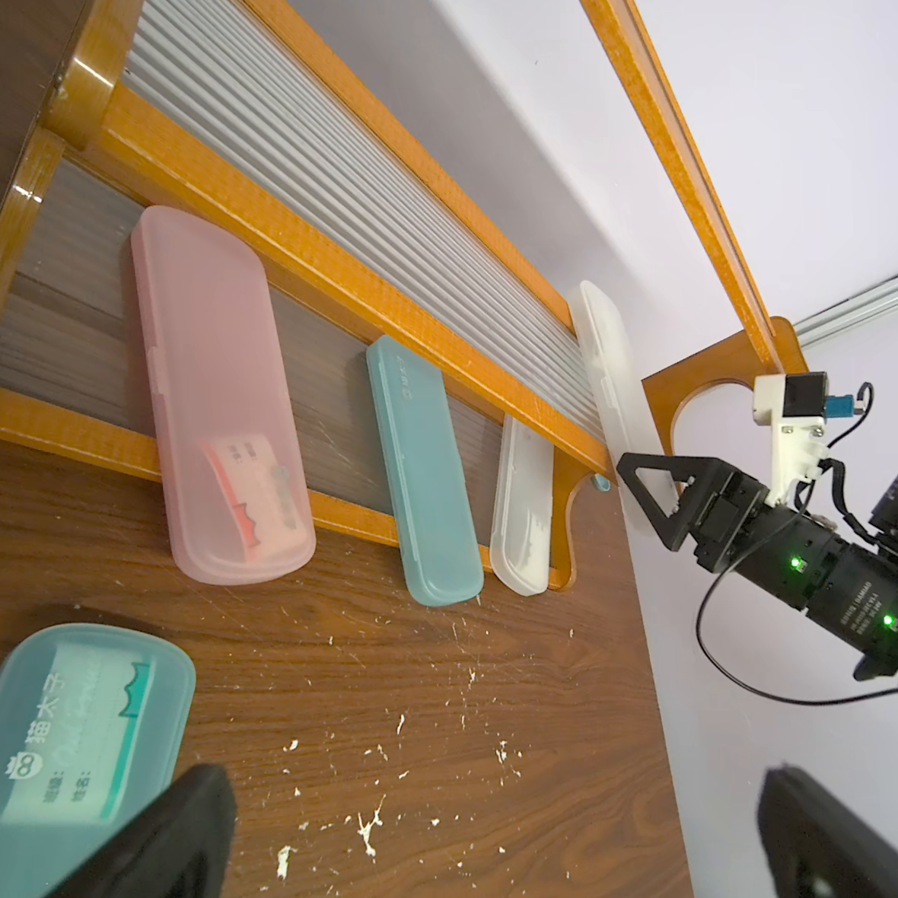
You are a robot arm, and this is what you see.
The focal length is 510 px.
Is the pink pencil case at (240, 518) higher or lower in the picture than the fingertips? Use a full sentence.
In the picture, the pink pencil case at (240, 518) appears higher than the fingertips.
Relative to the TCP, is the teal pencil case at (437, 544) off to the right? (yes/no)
no
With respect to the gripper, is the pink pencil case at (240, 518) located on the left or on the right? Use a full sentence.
With respect to the fingers, the pink pencil case at (240, 518) is located on the left.
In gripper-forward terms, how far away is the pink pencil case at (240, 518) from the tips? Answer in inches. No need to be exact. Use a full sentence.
The fingertips would come level with the pink pencil case at (240, 518) after a forward move of 7in.
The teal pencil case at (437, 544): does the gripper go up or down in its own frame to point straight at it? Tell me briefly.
Go down.
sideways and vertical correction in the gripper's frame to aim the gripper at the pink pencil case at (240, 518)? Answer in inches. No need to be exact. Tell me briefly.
Move the gripper 6in left and 2in down.
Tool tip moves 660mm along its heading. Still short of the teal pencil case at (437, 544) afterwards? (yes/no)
no
